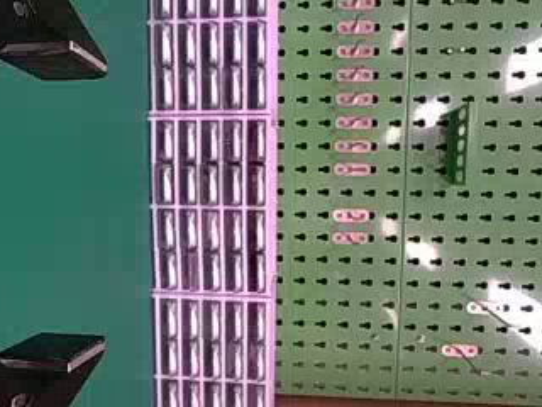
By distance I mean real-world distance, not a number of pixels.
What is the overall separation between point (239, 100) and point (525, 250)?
0.672 metres

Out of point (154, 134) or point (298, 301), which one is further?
point (298, 301)

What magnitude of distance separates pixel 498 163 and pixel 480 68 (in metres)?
0.201

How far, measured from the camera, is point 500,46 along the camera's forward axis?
73.7 centimetres

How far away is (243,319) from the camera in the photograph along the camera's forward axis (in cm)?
67.5

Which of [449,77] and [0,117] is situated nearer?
[0,117]

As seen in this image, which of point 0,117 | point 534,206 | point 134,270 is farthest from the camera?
point 534,206

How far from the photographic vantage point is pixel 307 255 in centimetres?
81.2

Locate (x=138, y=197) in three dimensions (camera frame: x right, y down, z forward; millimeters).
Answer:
(-229, -10, 637)

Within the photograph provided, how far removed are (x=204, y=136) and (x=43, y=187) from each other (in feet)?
0.993

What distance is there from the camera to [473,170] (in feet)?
2.492

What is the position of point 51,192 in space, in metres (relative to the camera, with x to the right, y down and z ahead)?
(-0.250, -0.012, 0.421)

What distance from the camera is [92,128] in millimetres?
498

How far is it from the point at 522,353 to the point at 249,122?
30.25 inches

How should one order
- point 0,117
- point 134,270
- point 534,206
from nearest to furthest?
point 0,117 → point 134,270 → point 534,206

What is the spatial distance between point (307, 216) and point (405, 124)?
28.5 centimetres

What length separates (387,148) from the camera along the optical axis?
0.776 meters

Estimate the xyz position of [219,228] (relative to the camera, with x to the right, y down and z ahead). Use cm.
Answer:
(-9.4, 4.5, 67.1)

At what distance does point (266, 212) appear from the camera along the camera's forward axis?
26.17 inches

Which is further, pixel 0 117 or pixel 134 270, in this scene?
pixel 134 270

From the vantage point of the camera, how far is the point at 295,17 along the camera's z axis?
0.776 meters

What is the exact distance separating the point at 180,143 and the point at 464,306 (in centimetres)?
68.7

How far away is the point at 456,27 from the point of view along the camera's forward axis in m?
0.744
